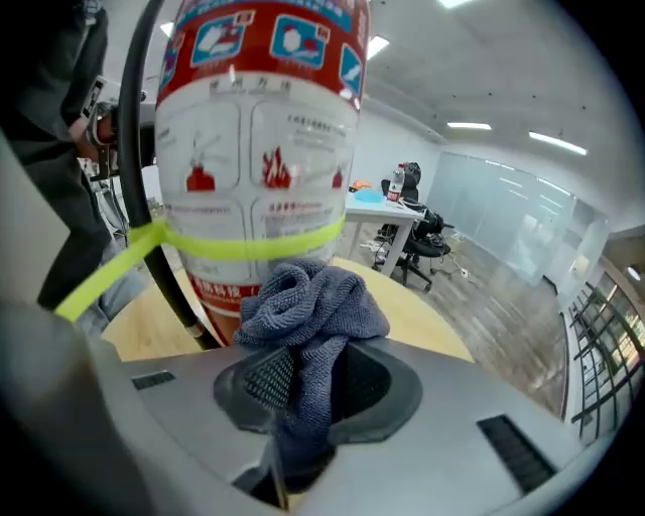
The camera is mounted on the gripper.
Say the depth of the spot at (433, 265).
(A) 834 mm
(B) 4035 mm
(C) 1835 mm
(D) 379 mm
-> C
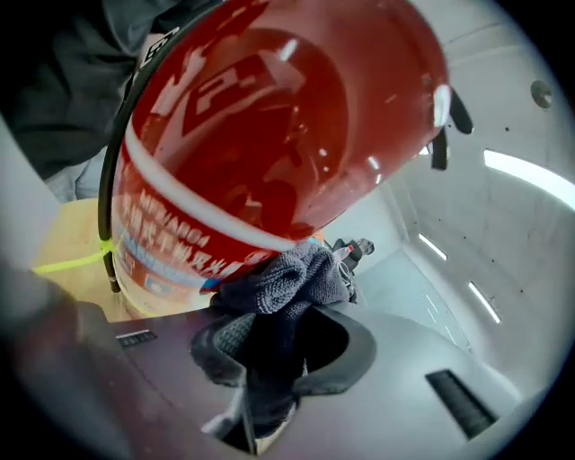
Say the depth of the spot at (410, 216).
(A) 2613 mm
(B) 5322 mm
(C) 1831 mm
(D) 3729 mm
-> D
